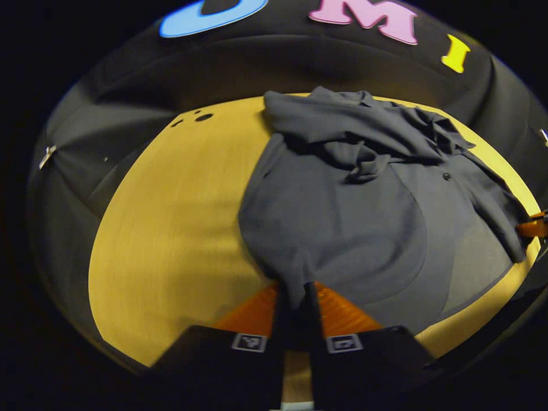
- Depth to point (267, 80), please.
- 17 inches
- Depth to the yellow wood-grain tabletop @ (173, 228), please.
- 8 inches
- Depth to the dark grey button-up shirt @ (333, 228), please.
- 6 inches
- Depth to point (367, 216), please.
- 6 inches
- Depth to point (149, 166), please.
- 12 inches
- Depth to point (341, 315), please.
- 3 inches
